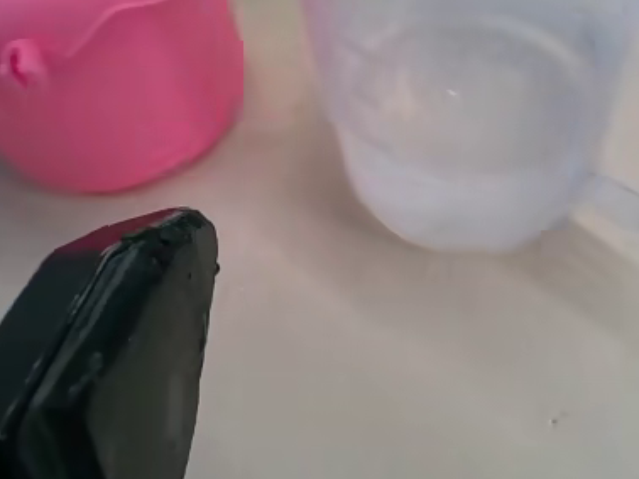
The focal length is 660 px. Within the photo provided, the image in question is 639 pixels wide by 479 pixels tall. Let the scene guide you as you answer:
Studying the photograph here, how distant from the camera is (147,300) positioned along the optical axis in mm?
71

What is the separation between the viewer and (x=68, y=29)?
0.540 ft

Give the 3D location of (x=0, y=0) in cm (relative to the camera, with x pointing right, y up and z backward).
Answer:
(-7.2, 5.4, -15.8)

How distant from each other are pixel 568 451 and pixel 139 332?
0.136 meters

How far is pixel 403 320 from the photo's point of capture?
198mm

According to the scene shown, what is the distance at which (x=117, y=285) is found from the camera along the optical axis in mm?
70

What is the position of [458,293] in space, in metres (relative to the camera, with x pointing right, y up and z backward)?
(0.042, -0.016, -0.199)

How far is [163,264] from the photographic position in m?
0.077

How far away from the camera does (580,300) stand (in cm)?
19.0

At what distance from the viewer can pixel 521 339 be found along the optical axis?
188 mm

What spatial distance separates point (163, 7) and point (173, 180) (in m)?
0.075

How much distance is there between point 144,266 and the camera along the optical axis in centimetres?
7.4

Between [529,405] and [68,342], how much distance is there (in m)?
0.143

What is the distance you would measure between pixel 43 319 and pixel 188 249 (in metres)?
0.023

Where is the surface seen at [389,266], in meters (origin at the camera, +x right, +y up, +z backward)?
(0.022, -0.008, -0.207)

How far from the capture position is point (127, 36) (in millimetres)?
174
